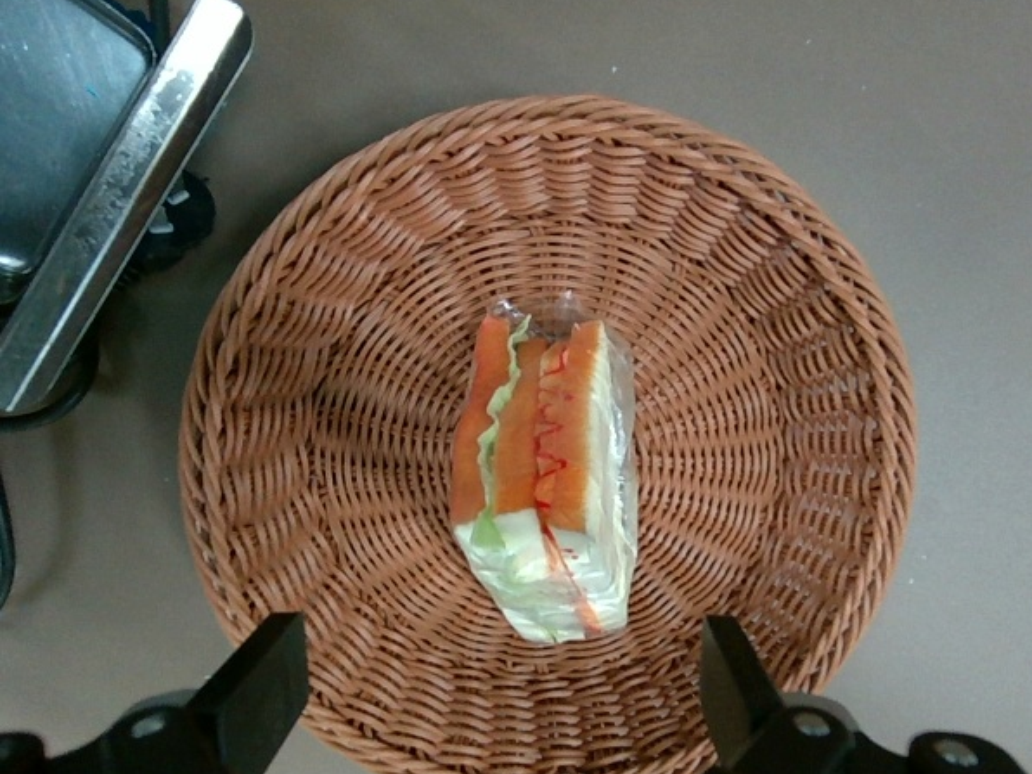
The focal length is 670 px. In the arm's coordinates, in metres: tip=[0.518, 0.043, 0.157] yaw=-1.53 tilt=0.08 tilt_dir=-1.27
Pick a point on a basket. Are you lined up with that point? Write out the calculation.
Basket: pixel (774, 430)
Going straight down, the gripper lands at: (507, 570)
Gap right in the picture ≈ 0.125 m
Gap up in the picture ≈ 0.021 m
Picture right, in the arm's axes = (cos(yaw), sin(yaw)) = (cos(-1.53), sin(-1.53)) = (0.041, -0.999)
Picture up, in the arm's axes = (-sin(yaw), cos(yaw)) = (0.999, 0.041)
Move = gap right * picture right + gap up * picture up = 0.125 * (0.041, -0.999) + 0.021 * (0.999, 0.041) = (0.026, -0.124) m
New position = tip + move = (0.518, 0.043) + (0.026, -0.124) = (0.544, -0.081) m
Distance to move = sqrt(0.026^2 + (-0.124)^2) = 0.127 m
Lined up (within 0.02 m)? 0.127 >= 0.02, so no
